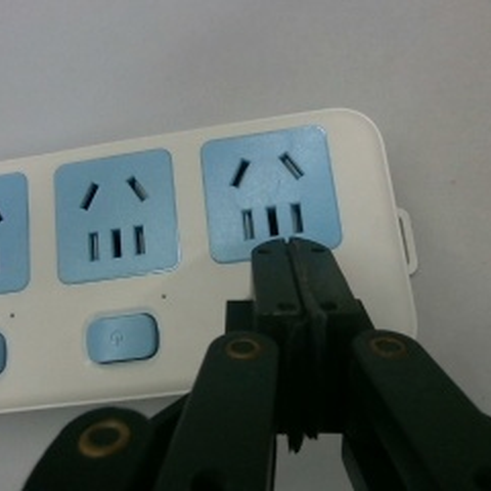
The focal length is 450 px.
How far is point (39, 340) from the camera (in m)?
0.12
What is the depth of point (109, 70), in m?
0.17
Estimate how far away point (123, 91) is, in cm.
16.3
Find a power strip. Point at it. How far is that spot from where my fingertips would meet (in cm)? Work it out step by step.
Where the fingertips would meet: at (289, 275), depth ≈ 11.4 cm
Power strip: at (29, 279), depth ≈ 12.0 cm
Forward = object depth − fingertip depth = 12.0 − 11.4 = 0.6 cm
Right of the fingertips ≈ -7.0 cm
Down from the fingertips ≈ 0.2 cm
Straight-line distance = √(forward² + right² + down²) = √(0.6² + (-7.0)² + 0.2²) = 7.0 cm
